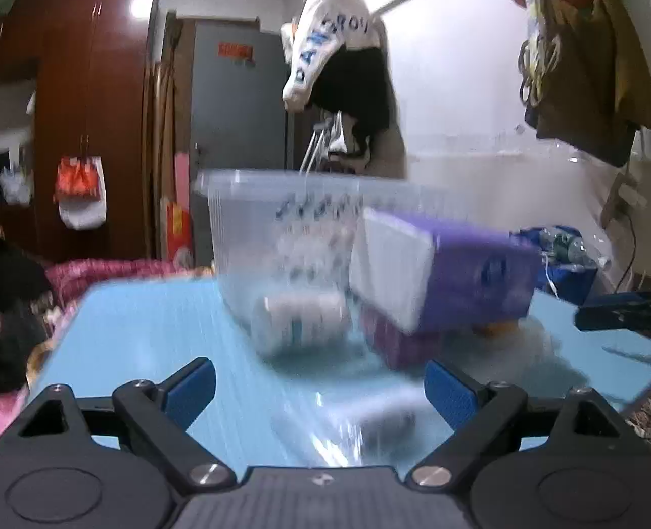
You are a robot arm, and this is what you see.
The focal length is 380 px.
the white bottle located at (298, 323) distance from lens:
26.8 cm
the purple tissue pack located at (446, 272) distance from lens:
22.9 cm
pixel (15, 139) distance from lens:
201.8 cm
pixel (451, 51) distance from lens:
111.6 cm
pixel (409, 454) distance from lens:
17.8 cm
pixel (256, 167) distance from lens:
274.7 cm
